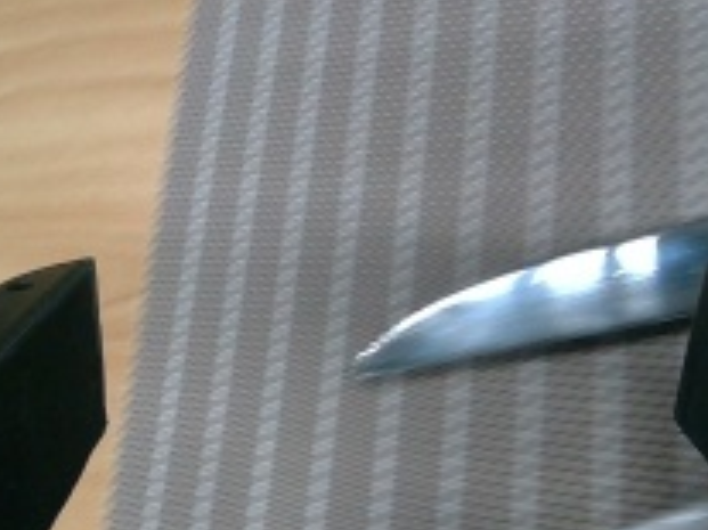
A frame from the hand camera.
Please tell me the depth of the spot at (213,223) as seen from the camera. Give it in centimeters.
Roughly 16.8 centimeters from the viewpoint.
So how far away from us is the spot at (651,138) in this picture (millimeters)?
Roughly 132 millimeters from the viewpoint.
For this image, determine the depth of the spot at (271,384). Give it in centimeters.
15.2 centimeters.
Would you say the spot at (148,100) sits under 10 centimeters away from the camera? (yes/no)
No
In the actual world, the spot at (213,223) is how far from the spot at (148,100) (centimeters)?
I'd say 4.3 centimeters.
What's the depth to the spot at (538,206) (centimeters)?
13.8 centimeters, roughly.
